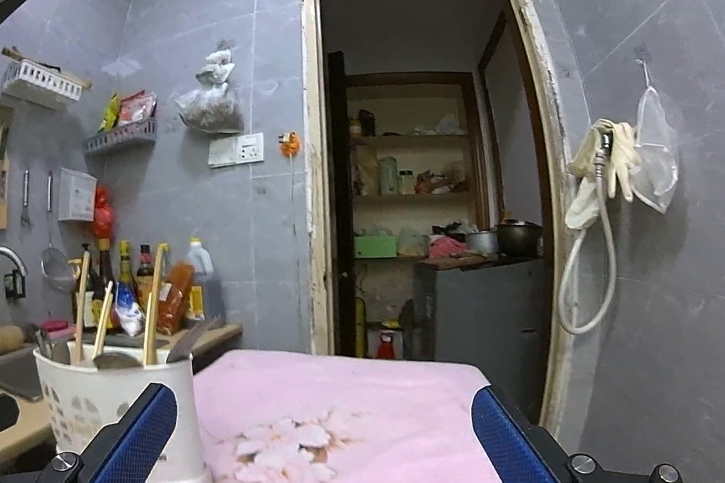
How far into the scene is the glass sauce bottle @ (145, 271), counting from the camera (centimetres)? 100.0 cm
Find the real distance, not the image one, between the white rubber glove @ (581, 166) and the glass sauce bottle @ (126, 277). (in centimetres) 131.9 cm
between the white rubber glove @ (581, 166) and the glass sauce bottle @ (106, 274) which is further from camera The glass sauce bottle
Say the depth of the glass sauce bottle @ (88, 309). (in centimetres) 86.6 cm
